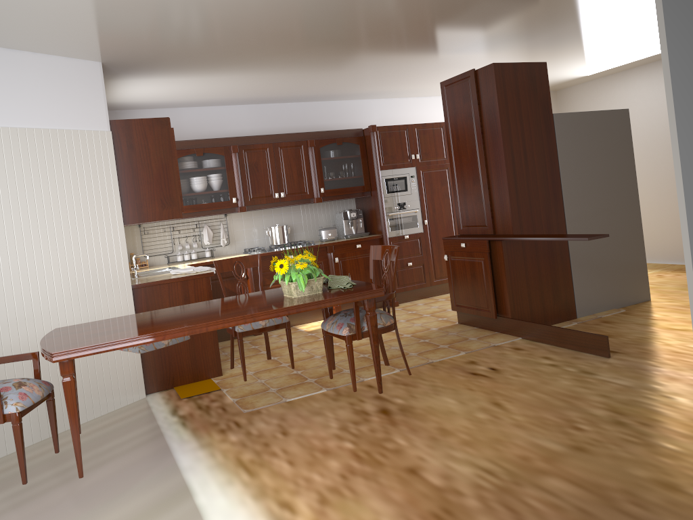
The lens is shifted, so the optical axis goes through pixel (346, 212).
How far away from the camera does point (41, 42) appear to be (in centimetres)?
374

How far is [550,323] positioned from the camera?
4.95 meters

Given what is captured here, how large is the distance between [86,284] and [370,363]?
2093 millimetres

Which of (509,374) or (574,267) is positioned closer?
(509,374)

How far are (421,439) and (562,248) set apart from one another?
262 cm

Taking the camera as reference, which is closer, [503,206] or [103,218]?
[103,218]

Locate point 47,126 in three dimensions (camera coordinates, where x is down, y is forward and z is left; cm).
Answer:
(-56, 394, 197)

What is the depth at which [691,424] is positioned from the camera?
2.80m

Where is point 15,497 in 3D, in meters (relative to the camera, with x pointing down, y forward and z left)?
(1.39, 2.91, 1.61)

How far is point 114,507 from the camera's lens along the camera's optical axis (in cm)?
268

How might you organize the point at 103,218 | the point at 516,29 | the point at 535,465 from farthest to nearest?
1. the point at 516,29
2. the point at 103,218
3. the point at 535,465

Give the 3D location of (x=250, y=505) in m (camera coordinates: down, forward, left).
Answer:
(1.25, 2.55, 0.41)

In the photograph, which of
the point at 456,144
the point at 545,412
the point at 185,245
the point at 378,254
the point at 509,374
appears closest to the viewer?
the point at 545,412

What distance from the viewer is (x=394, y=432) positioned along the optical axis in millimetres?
3136

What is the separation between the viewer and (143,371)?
441cm

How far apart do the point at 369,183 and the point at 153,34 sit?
11.2 feet

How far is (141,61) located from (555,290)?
3.76 meters

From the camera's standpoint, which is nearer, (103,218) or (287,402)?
(287,402)

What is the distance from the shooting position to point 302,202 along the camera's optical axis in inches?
255

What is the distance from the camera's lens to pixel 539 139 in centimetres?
498

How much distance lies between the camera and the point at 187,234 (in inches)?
251

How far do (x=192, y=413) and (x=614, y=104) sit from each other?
6.54 m

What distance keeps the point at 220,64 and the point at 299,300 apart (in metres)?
2.54
